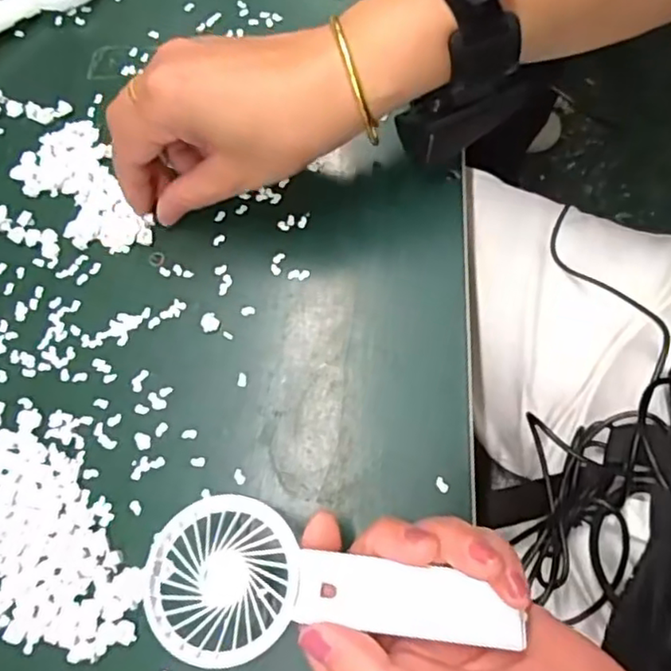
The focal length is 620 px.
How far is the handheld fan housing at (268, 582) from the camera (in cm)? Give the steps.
Edges: (144, 614), (525, 616)
Actual span ≈ 14.6 cm
Span in the image = √((525 − 144)² + (616 − 614)²) = 381 px
Distance from the camera = focal length × actual span / span in the image = 620 × 14.6 / 381 = 23.8 cm
